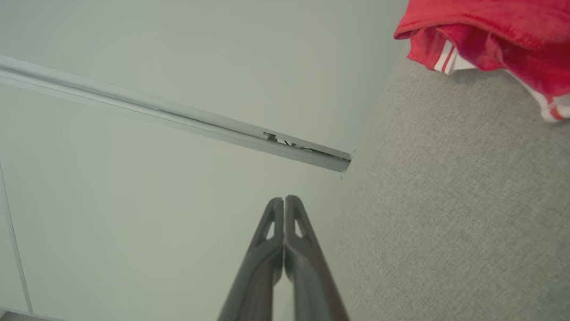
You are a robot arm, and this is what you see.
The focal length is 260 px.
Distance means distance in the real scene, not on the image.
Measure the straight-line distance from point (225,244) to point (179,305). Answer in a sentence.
The actual distance between point (225,244) and point (179,305) is close to 378 mm.
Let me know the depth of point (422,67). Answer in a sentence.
Point (422,67) appears at a camera distance of 303 mm.
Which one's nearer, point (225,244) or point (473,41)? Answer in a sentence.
Point (225,244) and point (473,41) differ in depth, and the closer of them is point (473,41).
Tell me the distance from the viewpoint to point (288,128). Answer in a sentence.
The distance between the lens and point (288,128) is 748 mm.
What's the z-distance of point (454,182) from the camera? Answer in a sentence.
Seen from the camera, point (454,182) lies at a depth of 201 mm.
